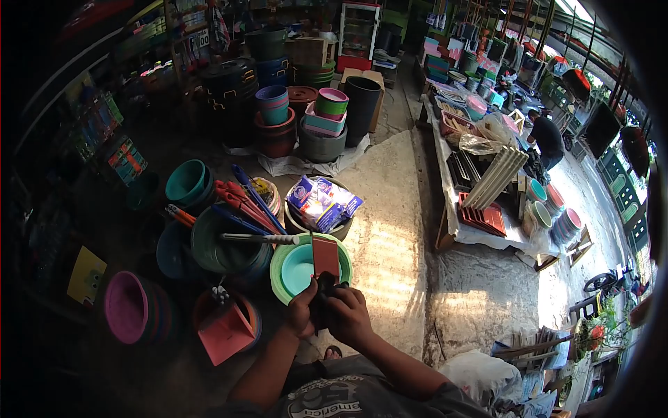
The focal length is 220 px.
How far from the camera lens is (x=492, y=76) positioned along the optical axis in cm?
217.4

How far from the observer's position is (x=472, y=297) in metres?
1.278

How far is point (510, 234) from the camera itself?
1.151 meters

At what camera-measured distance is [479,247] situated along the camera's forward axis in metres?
1.485

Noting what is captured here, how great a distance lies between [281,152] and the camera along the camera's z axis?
1.809 meters

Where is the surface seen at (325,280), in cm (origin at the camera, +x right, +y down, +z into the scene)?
(-1.9, 13.0, 39.0)

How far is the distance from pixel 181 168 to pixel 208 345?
1.076 meters

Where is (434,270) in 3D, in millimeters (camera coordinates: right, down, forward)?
(737, 437, 1435)

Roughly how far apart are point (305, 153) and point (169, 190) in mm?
1130

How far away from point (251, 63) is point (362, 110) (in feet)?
3.475

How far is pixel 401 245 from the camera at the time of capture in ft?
4.953

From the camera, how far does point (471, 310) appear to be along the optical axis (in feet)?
4.017

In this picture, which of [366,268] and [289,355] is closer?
[289,355]

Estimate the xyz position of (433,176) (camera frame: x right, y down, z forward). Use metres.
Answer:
(0.919, -0.324, 1.848)

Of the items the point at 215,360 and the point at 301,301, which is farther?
the point at 215,360

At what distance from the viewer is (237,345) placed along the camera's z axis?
79.5 centimetres

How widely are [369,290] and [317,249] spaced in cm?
103.1

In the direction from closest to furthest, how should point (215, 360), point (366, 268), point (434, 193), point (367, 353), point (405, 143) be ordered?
1. point (367, 353)
2. point (215, 360)
3. point (366, 268)
4. point (434, 193)
5. point (405, 143)

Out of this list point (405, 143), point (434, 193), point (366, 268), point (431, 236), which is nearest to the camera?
point (366, 268)

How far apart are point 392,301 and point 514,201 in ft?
3.897

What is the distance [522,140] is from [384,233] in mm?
2072

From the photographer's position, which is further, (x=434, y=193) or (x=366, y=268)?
(x=434, y=193)

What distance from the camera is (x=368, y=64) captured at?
2639 mm
